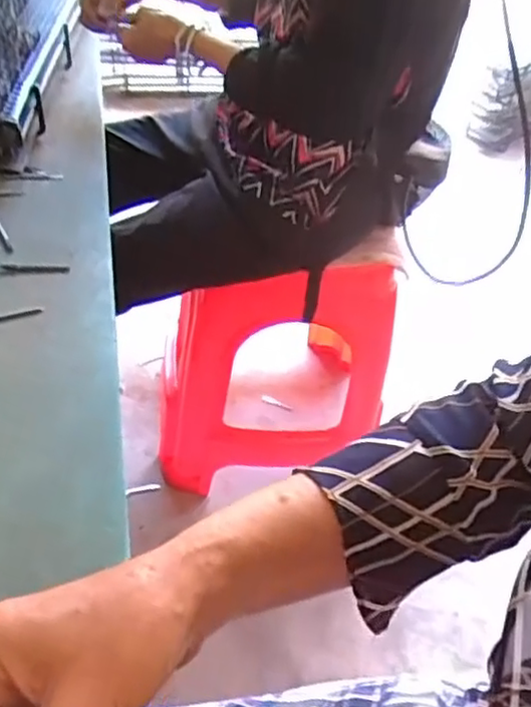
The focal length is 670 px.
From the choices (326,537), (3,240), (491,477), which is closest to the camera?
(326,537)

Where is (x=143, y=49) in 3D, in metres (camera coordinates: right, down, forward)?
(-0.158, -0.392, 0.857)

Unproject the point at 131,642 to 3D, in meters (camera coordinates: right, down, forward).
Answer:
(-0.050, 0.109, 0.249)

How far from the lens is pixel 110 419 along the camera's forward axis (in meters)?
0.515

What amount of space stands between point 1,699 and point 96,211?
0.587 metres

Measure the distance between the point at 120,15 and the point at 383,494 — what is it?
0.828 metres

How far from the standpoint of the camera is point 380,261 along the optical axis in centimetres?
96.8

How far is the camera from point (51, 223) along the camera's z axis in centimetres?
72.5

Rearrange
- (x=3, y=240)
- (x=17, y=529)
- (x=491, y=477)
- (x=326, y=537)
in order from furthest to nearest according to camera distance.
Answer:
1. (x=3, y=240)
2. (x=17, y=529)
3. (x=491, y=477)
4. (x=326, y=537)

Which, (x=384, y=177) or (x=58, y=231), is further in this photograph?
(x=384, y=177)

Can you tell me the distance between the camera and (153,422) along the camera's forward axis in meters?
1.315

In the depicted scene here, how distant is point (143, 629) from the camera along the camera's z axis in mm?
253

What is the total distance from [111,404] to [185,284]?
38.5 cm

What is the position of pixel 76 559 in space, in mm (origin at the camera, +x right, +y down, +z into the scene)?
(-127, 138, 444)

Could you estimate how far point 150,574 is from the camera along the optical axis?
26.8 cm

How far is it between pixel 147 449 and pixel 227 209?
0.571 metres

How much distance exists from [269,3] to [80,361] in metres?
0.594

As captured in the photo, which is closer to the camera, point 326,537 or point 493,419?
point 326,537

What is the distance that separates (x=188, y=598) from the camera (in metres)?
0.268

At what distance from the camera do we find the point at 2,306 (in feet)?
2.037

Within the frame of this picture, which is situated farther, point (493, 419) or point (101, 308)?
point (101, 308)

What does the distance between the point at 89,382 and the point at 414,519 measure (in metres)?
0.322

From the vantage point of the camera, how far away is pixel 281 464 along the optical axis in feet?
3.808
